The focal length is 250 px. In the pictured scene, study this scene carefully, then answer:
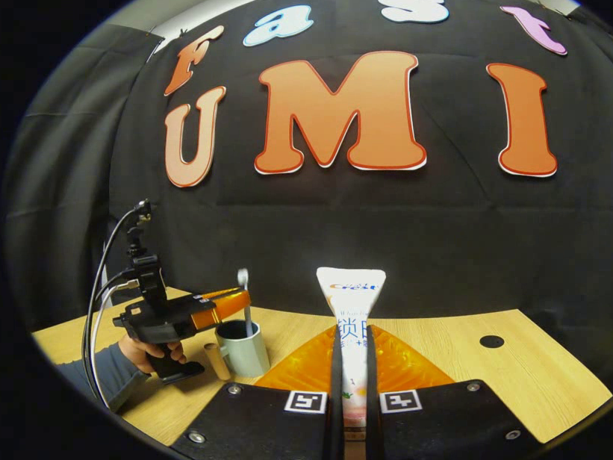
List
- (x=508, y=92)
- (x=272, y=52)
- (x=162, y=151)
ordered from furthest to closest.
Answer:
(x=162, y=151)
(x=272, y=52)
(x=508, y=92)

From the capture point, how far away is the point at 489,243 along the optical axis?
365mm

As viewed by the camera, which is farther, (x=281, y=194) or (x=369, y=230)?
(x=281, y=194)

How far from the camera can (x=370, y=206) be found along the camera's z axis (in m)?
0.44

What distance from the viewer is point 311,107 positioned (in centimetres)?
43.7

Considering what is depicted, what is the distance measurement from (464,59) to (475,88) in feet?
0.29

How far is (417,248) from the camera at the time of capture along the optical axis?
1.399ft

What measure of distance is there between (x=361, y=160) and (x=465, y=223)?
24.5 centimetres

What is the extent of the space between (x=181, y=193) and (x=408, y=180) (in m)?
0.61

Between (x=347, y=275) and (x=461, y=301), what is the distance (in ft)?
1.33

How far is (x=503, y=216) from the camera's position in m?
0.34

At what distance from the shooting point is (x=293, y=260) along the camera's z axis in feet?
1.76

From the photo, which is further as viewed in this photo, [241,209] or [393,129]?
[241,209]

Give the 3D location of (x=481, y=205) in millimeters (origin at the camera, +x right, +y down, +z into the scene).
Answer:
(323, -51, 355)

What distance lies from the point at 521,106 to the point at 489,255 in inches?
14.35

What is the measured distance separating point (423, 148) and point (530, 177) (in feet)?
0.76

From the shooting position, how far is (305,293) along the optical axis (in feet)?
1.79

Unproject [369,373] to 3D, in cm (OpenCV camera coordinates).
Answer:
(2.4, 7.1, 8.4)

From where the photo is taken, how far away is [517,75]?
235mm

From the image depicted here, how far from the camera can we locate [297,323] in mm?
518

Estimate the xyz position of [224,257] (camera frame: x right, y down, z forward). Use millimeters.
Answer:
(-223, 82, 614)

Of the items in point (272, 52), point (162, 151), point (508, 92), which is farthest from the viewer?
point (162, 151)

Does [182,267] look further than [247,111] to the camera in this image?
Yes
